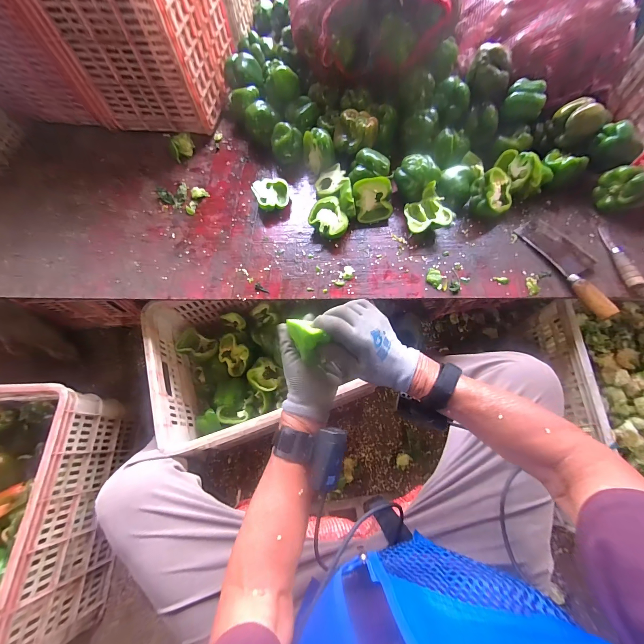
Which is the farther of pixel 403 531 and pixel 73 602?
pixel 73 602

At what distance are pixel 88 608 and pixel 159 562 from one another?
0.598 metres

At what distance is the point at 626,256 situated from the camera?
605 millimetres

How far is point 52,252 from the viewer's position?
0.679 metres

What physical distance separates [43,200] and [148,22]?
48.6cm

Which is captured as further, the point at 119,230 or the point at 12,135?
the point at 12,135

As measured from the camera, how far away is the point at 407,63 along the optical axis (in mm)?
670

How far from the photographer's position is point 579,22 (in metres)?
0.632

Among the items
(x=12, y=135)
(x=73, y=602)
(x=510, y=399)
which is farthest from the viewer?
(x=12, y=135)

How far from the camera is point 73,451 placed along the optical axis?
2.064 feet

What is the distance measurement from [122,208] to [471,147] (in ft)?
2.915

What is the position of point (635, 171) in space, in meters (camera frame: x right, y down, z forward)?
(0.654, -0.315, 0.604)

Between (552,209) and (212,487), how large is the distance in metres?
1.108

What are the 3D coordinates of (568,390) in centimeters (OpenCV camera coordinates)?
(56.2, 15.5, 65.8)

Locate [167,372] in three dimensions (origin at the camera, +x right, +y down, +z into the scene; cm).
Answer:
(-35.8, 11.8, 67.0)

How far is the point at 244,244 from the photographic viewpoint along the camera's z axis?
656 millimetres

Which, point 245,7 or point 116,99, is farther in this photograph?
point 245,7

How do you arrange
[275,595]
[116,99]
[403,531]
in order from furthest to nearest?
[116,99] → [403,531] → [275,595]

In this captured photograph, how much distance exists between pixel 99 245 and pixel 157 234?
135mm

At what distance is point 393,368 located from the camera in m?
0.365

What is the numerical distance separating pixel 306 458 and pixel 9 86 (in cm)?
128.9

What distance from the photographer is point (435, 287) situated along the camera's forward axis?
1.970 ft

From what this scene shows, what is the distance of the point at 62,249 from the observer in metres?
0.678
